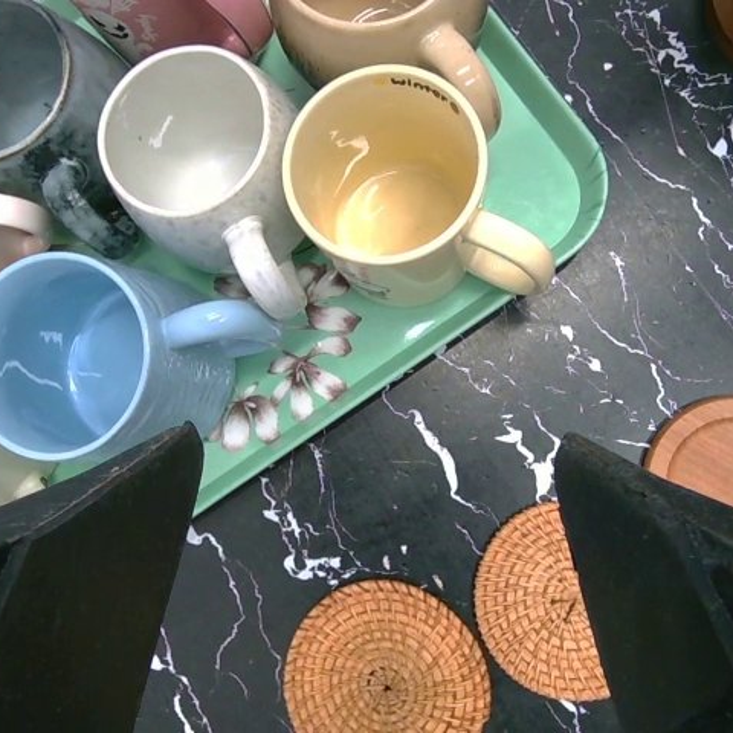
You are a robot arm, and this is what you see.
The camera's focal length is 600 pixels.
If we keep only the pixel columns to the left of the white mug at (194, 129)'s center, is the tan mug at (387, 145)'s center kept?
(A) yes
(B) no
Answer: (B)
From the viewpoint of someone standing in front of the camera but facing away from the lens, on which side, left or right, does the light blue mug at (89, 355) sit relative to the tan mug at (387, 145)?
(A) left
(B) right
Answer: (A)
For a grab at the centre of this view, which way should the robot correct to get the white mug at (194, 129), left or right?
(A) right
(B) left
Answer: (B)
